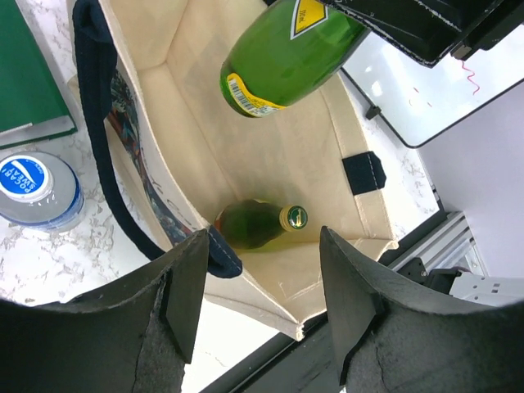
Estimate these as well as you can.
If a depth cutoff kept only the closer of the green book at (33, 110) and the bottle cap at (26, 180), would the green book be kept?
no
If the two objects were slid sideways until they lined up along the camera's line of sight, which would block the other from view, the bottle cap at (26, 180) or the green book?
the bottle cap
If each object's y is its pixel distance from the top edge of the image, which is farther from zero, the green book or the bottle cap at (26, 180)?
the bottle cap
Moving your eyes downward from the top of the picture, which do you hit first: the bottle cap at (26, 180) or the green book?
the green book
